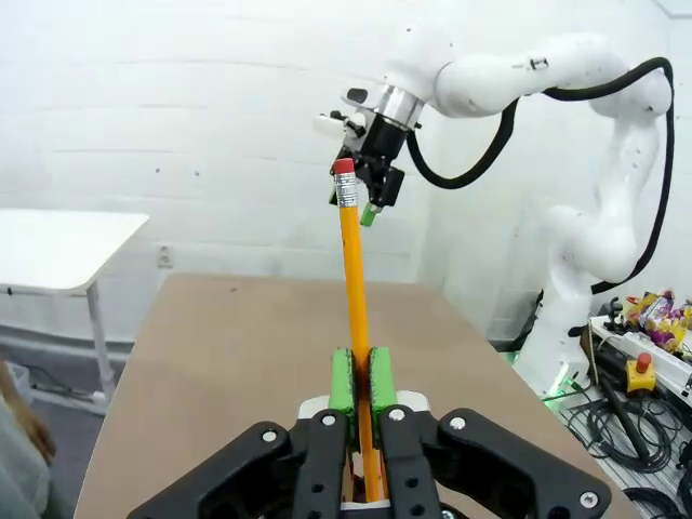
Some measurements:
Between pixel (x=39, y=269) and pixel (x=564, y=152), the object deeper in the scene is pixel (x=564, y=152).
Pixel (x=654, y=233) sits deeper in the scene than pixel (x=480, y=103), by 0.12 meters.
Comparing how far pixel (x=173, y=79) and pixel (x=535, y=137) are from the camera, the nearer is pixel (x=173, y=79).
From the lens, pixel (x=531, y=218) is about 1.86 meters away.
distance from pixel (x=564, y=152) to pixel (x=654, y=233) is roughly 1.34 meters
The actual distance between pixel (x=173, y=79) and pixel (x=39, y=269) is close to 1.04 meters.
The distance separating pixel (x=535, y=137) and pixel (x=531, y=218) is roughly 0.42 meters.
